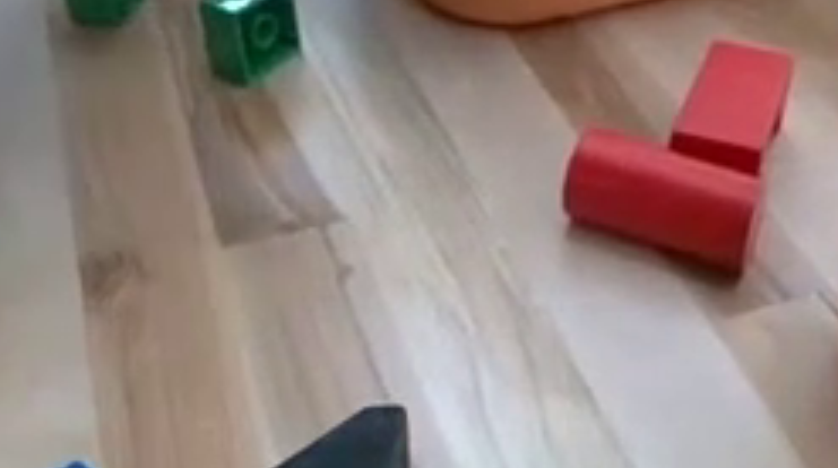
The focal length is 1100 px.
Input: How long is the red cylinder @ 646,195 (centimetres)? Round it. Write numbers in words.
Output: six centimetres
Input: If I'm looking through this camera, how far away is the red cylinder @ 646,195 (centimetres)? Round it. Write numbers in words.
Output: thirty-five centimetres
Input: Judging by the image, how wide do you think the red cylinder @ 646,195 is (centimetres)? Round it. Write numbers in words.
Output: three centimetres
